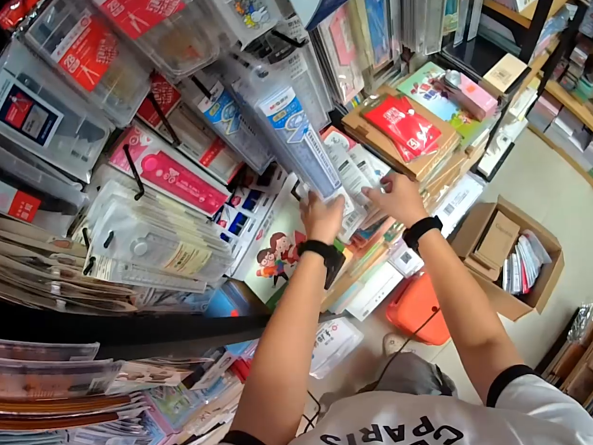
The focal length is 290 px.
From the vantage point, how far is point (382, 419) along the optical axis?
25.3 centimetres

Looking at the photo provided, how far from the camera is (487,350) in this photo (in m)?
0.288

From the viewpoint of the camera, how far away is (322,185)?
401 mm

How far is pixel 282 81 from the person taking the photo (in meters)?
0.254

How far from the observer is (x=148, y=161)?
0.286 metres

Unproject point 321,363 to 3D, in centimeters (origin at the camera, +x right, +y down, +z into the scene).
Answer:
(8.5, 59.0, 112.0)

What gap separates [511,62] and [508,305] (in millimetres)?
947

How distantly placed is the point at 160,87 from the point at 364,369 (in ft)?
4.387

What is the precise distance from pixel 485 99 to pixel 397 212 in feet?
1.163

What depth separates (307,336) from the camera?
37.3 centimetres

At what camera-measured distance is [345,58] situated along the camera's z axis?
0.377 m

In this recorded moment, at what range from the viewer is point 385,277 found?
1.157 meters

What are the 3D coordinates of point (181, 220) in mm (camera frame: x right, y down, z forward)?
(-142, -2, 339)

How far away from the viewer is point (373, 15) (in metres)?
0.356

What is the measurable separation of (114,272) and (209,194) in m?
0.181

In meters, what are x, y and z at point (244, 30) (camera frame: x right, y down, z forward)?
(-0.043, -0.132, 0.171)

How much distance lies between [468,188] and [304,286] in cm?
109.3
